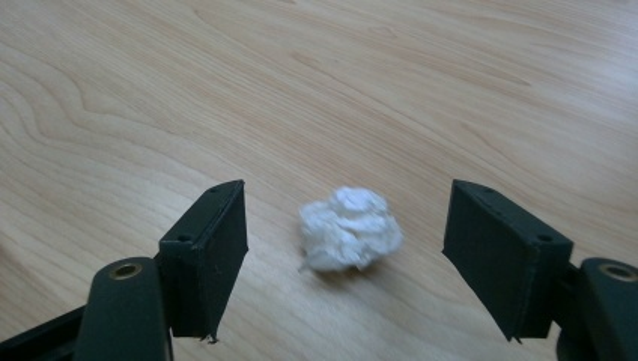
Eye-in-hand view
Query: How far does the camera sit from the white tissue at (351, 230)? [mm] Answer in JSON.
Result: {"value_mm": 123}
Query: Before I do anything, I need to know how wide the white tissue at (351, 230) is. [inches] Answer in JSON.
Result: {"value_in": 1.5}
